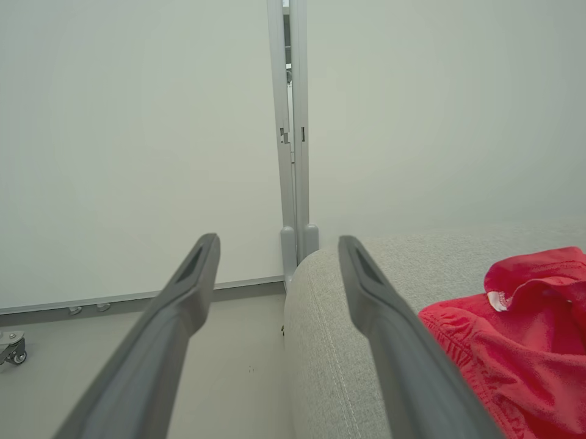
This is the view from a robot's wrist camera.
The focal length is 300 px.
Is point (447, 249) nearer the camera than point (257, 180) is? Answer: Yes.
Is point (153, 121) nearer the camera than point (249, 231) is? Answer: Yes.
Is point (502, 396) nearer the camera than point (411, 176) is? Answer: Yes.
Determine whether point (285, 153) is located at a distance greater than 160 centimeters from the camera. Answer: No.
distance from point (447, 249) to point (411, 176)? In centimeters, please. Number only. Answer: 43.2
